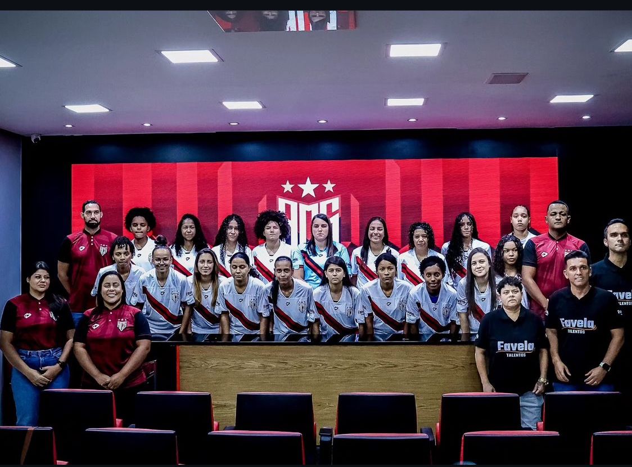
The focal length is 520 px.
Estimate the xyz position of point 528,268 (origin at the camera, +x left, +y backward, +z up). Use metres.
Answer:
(-2.39, -5.81, -0.40)

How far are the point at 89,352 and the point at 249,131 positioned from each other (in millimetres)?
4208

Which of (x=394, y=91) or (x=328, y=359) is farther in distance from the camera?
(x=394, y=91)

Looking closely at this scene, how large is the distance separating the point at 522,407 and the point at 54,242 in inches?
258

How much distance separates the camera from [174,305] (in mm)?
6121

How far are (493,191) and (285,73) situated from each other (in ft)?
12.4

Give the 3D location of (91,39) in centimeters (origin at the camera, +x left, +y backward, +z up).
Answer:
(162, -372, 140)

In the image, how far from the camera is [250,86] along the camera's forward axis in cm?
505

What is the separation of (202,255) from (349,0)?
3.60m

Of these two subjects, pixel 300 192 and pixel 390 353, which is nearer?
pixel 390 353

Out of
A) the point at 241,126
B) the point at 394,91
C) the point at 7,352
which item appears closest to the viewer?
the point at 7,352

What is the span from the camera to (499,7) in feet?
10.3

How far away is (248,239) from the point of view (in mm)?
7273

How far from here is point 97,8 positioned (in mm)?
3146

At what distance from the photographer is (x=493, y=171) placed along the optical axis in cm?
713

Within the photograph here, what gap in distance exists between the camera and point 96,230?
6922 millimetres

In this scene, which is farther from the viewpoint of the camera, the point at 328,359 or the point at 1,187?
the point at 1,187

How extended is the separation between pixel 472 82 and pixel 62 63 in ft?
12.0

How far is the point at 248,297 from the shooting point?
579 cm

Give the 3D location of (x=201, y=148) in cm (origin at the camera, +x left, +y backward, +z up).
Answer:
(165, -742, 122)

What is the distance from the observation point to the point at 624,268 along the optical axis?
4.61 meters

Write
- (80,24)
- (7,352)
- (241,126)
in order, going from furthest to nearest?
(241,126) → (7,352) → (80,24)

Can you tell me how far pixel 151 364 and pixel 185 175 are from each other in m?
3.84
